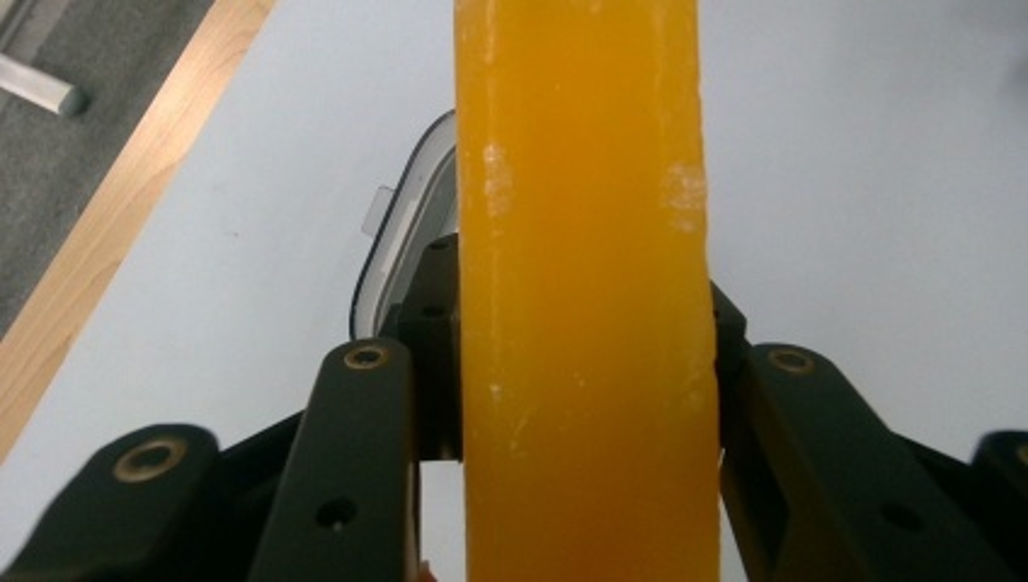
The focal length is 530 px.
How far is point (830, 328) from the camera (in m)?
0.232
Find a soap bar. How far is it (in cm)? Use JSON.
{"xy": [587, 311], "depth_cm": 7.2}
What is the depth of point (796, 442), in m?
0.061
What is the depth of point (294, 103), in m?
0.296
